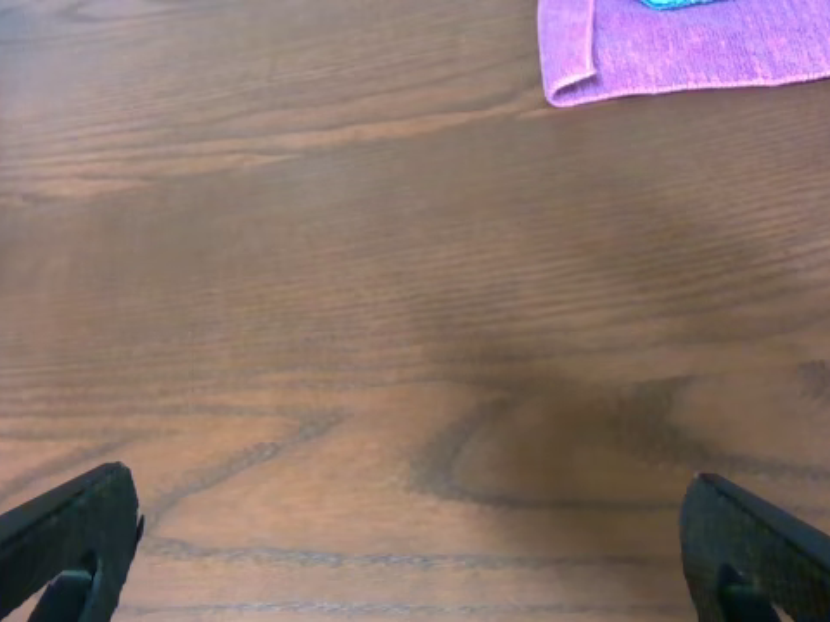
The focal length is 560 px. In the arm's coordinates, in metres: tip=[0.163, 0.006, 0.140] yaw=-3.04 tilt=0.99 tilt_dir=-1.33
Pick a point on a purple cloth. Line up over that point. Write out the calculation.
Purple cloth: at (623, 49)
Going straight down, the gripper lands at: (483, 591)
Offset right in the image: about 0.109 m
Offset up in the image: about 0.301 m
Image right, in the arm's axes = (cos(yaw), sin(yaw)) = (cos(-3.04), sin(-3.04)) = (-0.995, -0.101)
Image up, in the arm's axes = (-sin(yaw), cos(yaw)) = (0.101, -0.995)
Move = offset right * image right + offset up * image up = 0.109 * (-0.995, -0.101) + 0.301 * (0.101, -0.995) = (-0.078, -0.311) m
Target = tip + move = (0.163, 0.006) + (-0.078, -0.311) = (0.085, -0.305) m
Distance to move = sqrt((-0.078)^2 + (-0.311)^2) = 0.321 m
Lined up to begin with (within 0.02 m)? 0.321 >= 0.02, so no
